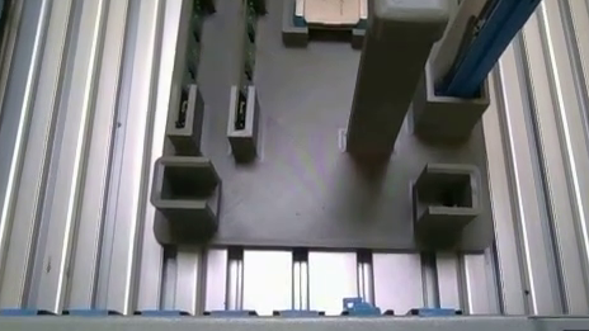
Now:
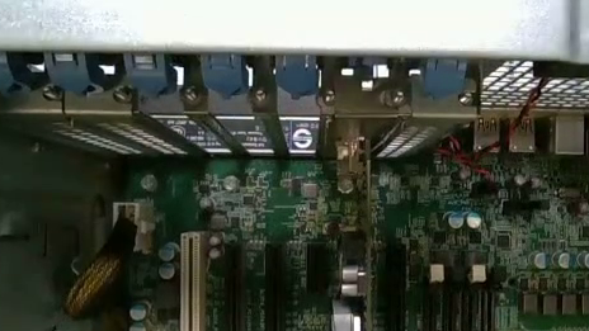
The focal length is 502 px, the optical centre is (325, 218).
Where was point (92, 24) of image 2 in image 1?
out of view
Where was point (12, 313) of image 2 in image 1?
out of view
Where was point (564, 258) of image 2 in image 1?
out of view
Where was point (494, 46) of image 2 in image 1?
out of view
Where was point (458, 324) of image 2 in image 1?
out of view
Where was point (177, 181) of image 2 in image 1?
out of view
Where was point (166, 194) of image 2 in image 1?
out of view
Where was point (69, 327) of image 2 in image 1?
out of view
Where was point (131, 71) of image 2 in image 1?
out of view
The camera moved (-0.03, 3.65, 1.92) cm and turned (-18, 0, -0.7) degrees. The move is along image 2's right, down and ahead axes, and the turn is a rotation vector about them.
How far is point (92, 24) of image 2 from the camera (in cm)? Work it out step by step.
Match in image 1: out of view, so can't triangulate
Depth ≈ 10.4 cm
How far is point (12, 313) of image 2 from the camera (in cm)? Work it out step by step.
Match in image 1: out of view, so can't triangulate
Depth ≈ 16.8 cm
